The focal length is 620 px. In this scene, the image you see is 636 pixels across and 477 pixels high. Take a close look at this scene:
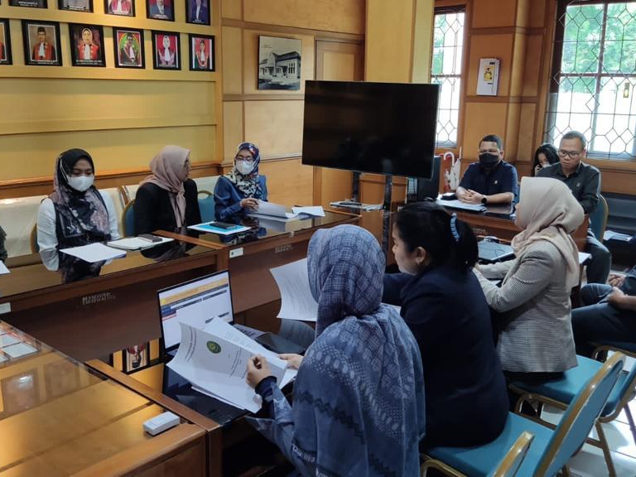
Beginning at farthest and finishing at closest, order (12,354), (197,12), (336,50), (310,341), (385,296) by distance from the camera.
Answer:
(336,50) > (197,12) > (385,296) > (310,341) > (12,354)

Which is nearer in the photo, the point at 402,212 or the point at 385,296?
the point at 402,212

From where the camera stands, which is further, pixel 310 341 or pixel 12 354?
pixel 310 341

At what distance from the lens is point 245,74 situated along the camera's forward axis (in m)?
5.43

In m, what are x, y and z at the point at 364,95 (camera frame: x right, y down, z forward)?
(0.30, -0.92, 3.98)

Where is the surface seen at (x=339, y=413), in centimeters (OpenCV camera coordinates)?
(5, 38, 134)

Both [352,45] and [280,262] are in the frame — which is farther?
[352,45]

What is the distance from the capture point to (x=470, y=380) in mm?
1810

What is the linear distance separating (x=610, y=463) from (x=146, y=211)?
263 centimetres

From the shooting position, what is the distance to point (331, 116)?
417cm

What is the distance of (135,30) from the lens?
4630 millimetres

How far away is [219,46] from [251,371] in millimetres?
4171

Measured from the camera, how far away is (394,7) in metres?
4.80

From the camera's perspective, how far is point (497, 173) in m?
4.39

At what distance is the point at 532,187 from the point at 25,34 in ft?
11.0

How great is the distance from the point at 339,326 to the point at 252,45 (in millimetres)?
4489

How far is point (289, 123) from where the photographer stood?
5923 mm

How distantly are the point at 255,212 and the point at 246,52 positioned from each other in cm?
225

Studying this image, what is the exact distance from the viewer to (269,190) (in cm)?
581

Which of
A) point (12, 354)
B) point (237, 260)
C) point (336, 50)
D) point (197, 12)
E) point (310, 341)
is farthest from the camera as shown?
point (336, 50)

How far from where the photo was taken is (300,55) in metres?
5.85

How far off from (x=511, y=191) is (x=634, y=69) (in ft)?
10.2

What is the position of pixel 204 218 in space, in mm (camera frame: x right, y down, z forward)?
(-750, -134, 4059)
